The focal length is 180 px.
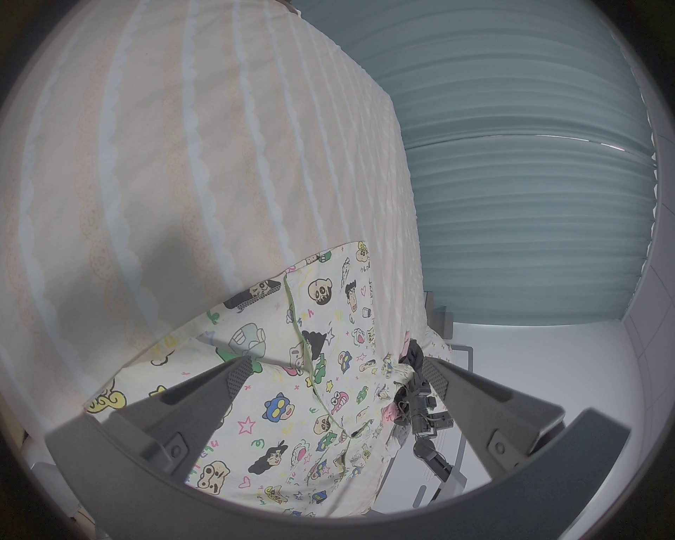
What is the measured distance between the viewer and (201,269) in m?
0.135

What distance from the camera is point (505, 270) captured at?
114.5cm

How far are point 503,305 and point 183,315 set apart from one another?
210.8cm

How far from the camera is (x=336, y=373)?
0.300 m

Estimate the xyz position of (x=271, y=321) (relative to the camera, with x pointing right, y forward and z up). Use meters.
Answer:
(-0.075, 0.198, -0.060)

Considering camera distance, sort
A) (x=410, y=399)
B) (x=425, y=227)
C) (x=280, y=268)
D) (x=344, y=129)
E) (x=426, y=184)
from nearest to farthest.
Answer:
(x=280, y=268), (x=344, y=129), (x=410, y=399), (x=426, y=184), (x=425, y=227)

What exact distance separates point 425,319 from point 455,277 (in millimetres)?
467

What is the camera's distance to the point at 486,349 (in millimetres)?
1288

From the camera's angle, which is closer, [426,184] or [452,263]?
[426,184]

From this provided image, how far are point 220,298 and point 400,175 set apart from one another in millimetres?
859

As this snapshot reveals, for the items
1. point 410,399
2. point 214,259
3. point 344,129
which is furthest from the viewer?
point 410,399

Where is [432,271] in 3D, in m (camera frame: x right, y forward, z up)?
(0.840, 1.499, -0.016)

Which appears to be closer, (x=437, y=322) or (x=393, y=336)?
(x=393, y=336)

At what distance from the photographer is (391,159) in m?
0.634

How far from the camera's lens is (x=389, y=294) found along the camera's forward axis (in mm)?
557

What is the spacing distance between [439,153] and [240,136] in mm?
1280

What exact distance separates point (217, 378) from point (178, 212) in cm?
13.3

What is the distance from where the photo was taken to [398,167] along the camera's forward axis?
736mm

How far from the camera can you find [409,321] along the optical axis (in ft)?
2.732

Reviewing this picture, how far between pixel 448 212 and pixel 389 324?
3.454 feet

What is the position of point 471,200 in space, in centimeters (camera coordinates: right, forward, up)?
(93.2, 103.5, 47.6)

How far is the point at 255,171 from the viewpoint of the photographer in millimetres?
177

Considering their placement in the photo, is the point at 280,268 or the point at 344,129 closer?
the point at 280,268
